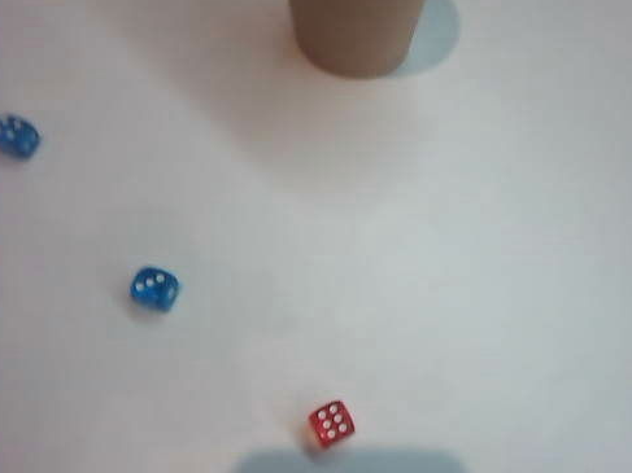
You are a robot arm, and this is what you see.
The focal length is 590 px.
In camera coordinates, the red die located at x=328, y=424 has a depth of 7.3 inches.
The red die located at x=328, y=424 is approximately 0.5 inches in width.
